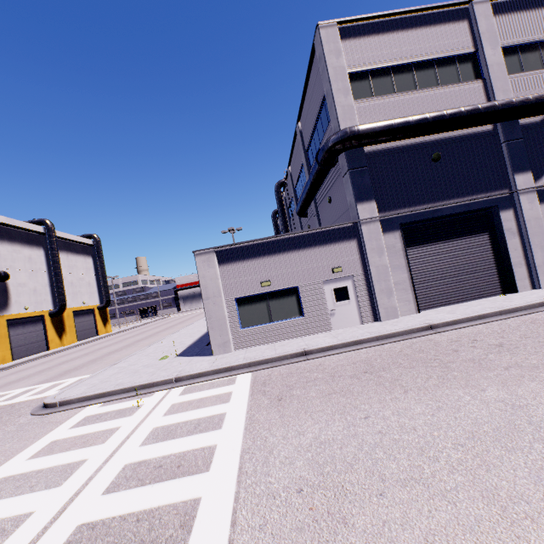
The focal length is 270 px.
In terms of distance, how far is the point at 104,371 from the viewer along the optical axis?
14031 millimetres

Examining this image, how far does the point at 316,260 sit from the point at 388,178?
5.43 metres

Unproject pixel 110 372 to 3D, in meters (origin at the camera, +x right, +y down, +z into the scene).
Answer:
(-7.86, 4.92, 13.28)

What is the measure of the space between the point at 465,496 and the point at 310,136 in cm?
2019

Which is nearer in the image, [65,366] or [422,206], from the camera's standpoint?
[422,206]

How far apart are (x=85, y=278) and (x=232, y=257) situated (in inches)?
1607

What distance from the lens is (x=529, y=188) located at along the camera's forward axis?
525 inches

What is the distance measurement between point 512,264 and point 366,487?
14.7m

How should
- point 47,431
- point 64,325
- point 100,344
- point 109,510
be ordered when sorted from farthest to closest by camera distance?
1. point 64,325
2. point 100,344
3. point 47,431
4. point 109,510

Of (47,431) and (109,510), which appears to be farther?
(47,431)

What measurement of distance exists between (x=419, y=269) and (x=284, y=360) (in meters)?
8.35

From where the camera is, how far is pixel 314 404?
646 cm

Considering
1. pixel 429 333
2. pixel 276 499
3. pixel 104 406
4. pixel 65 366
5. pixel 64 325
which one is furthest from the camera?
pixel 64 325

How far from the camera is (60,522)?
4.20 meters

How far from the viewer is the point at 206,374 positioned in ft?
33.5

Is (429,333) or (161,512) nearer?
(161,512)

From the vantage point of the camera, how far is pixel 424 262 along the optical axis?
13.5 m

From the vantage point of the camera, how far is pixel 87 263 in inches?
1737

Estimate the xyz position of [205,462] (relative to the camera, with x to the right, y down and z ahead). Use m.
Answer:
(-1.23, 3.51, 5.00)

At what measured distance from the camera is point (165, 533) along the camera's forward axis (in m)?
3.62

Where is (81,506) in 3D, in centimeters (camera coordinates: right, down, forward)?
(-314, 386, 448)

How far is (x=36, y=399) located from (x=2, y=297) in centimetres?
2504

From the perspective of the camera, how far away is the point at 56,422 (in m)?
8.66
